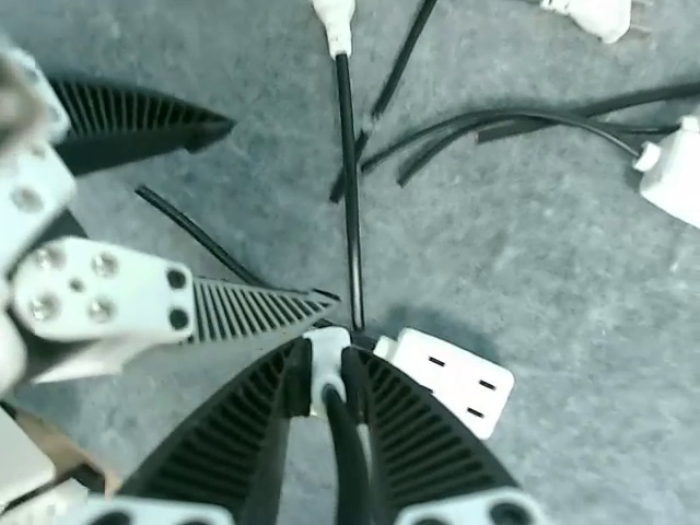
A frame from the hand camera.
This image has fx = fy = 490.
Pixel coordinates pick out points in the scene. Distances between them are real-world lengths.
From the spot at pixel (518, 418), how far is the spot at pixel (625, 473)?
48 millimetres.
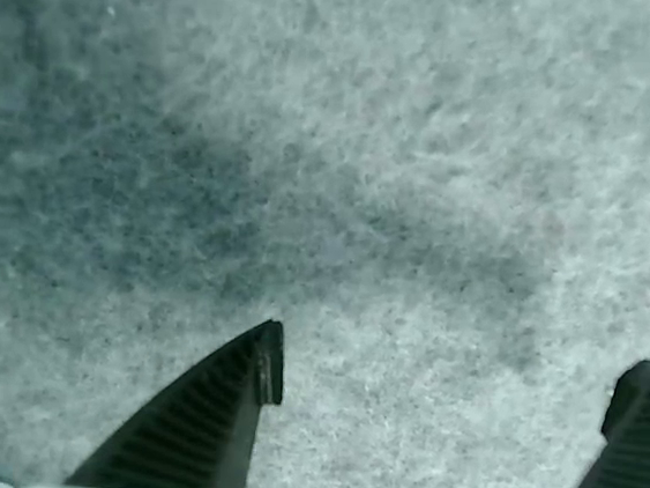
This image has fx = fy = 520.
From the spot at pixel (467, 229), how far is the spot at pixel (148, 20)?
87 millimetres.
